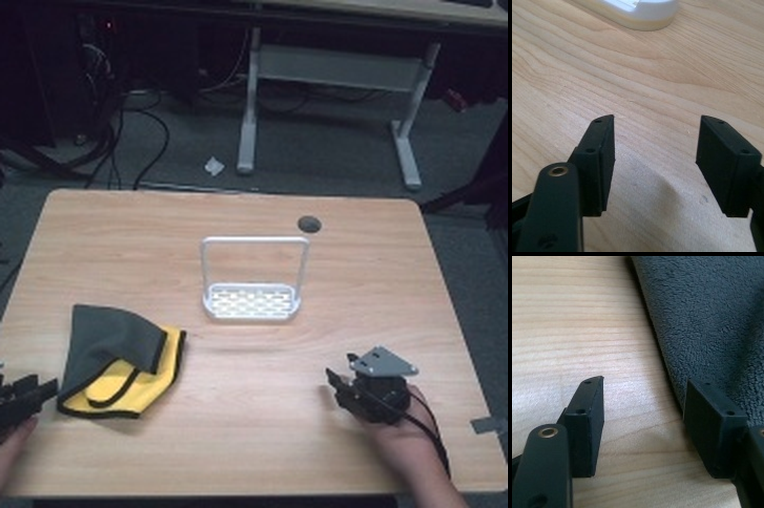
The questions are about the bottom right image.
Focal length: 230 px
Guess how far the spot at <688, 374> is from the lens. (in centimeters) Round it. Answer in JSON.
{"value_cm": 13}
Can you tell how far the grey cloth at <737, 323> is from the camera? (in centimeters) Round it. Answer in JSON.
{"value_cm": 16}
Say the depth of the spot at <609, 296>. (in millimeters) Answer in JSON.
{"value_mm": 158}
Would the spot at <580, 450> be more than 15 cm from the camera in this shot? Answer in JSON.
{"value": false}
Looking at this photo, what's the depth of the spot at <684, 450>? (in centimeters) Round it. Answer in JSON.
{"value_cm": 14}
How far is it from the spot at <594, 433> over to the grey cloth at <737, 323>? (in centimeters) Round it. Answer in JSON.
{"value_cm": 13}
